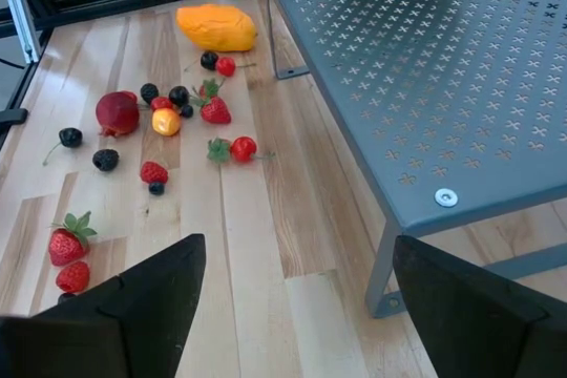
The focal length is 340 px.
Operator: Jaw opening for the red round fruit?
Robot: 46 millimetres.
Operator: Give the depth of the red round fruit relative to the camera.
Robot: 383 millimetres.
